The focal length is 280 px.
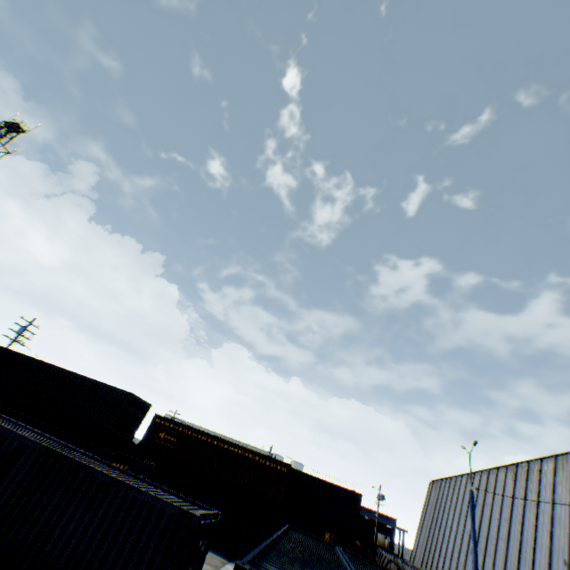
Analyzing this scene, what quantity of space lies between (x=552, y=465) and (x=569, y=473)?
1.55 meters

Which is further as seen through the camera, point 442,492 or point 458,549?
point 442,492

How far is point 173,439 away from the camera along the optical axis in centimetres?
2316

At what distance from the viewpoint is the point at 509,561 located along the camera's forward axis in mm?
18297

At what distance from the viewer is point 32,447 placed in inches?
354

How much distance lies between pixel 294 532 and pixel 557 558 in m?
14.4

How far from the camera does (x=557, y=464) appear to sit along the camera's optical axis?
1781cm

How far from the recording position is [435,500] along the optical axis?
1323 inches

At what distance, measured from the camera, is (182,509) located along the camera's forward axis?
7.72 metres

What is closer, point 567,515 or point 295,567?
point 295,567

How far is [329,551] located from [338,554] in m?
0.42

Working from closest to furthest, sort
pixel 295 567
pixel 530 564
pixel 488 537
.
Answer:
1. pixel 295 567
2. pixel 530 564
3. pixel 488 537

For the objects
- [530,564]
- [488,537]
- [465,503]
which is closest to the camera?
[530,564]

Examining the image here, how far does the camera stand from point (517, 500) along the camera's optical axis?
20.1 metres

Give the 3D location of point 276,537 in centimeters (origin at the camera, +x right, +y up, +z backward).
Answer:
(-28, -848, -957)

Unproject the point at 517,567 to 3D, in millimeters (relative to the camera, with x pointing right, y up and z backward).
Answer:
(14237, -17286, -17422)

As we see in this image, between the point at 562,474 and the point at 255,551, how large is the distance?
2135 cm

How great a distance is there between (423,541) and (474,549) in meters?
22.8

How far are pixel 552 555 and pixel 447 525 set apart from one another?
51.6 feet

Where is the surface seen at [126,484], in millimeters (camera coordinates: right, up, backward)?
(-4529, -5728, -8164)

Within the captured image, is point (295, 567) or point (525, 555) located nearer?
point (295, 567)

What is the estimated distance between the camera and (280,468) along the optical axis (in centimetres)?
2136

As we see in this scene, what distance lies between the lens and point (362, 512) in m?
51.6
